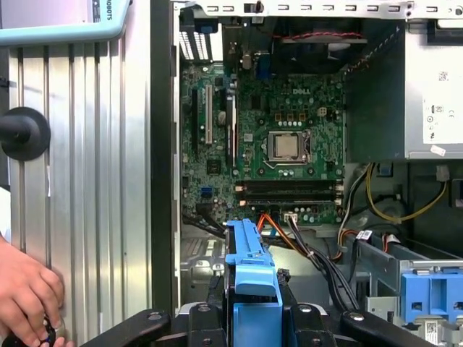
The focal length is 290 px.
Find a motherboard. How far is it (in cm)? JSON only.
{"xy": [262, 139], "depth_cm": 43.1}
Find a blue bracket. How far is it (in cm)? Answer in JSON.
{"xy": [110, 27], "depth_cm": 40.2}
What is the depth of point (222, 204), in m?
0.43
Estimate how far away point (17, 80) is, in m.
0.44
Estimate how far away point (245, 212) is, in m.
0.43
